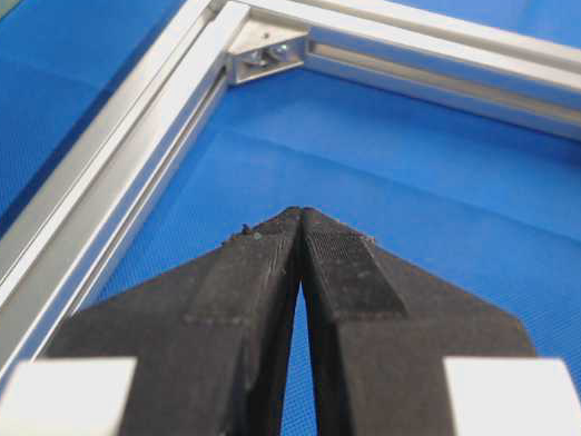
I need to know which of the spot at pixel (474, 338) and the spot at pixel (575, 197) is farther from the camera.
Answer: spot at pixel (575, 197)
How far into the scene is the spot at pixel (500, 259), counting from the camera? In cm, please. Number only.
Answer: 27.1
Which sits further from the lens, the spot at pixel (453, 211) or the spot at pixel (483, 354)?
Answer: spot at pixel (453, 211)
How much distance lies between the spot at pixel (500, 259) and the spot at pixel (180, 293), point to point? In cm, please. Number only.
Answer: 20.7
